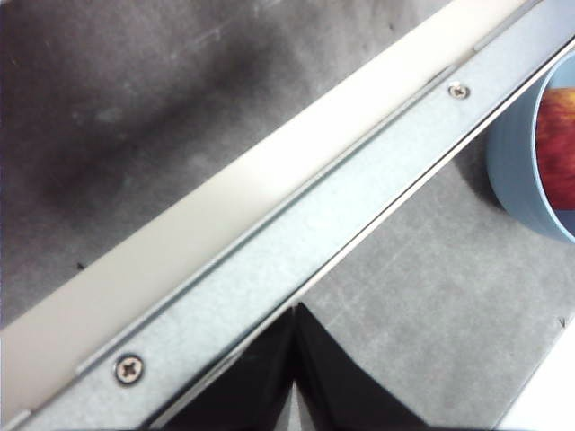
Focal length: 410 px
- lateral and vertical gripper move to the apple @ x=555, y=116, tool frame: 148 mm right / 42 mm up
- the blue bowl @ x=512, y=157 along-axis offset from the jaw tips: 135 mm
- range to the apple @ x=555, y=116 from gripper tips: 205 mm
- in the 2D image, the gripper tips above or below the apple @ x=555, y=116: below
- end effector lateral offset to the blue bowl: 128 mm right
